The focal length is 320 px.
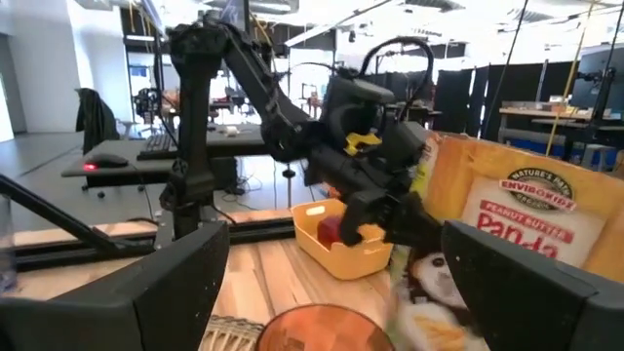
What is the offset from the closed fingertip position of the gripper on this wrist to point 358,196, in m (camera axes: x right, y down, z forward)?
(0.033, -0.001, 0.174)

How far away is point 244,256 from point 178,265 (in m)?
0.575

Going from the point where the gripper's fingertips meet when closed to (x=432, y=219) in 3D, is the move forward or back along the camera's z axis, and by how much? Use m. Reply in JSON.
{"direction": "forward", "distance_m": 0.193}

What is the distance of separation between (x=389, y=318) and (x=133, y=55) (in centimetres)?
541.6

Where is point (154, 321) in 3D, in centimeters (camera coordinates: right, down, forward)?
(-3.1, 2.8, 6.2)

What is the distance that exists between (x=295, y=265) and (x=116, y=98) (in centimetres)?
533.2

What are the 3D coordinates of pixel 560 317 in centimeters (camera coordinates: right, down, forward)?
(5.1, 2.9, 6.4)

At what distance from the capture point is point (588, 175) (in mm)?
216

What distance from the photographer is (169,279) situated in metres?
0.066

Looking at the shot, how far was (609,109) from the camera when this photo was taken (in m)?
2.283

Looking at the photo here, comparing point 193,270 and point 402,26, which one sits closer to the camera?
point 193,270

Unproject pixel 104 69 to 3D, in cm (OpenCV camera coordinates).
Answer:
(-310.8, -163.0, 471.5)

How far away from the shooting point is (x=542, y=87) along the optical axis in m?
4.532

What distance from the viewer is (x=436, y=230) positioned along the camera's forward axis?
0.302m

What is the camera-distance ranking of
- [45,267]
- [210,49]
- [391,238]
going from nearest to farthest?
[391,238]
[210,49]
[45,267]

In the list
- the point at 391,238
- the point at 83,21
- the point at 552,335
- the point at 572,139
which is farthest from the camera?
the point at 83,21

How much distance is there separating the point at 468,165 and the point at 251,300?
379 millimetres

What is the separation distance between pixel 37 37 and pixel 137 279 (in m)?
6.324

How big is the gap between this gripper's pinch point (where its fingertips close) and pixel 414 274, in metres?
0.256

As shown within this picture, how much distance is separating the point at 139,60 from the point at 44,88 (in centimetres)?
155.5

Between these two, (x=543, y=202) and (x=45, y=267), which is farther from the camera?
(x=45, y=267)

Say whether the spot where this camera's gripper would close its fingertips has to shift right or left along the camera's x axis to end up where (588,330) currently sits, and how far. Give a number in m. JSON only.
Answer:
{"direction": "right", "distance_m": 0.041}

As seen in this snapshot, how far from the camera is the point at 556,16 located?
16.860 feet

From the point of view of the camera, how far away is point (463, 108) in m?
5.219

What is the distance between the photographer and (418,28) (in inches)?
202.90

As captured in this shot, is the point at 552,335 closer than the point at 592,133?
Yes

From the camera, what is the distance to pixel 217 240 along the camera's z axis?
0.092 m
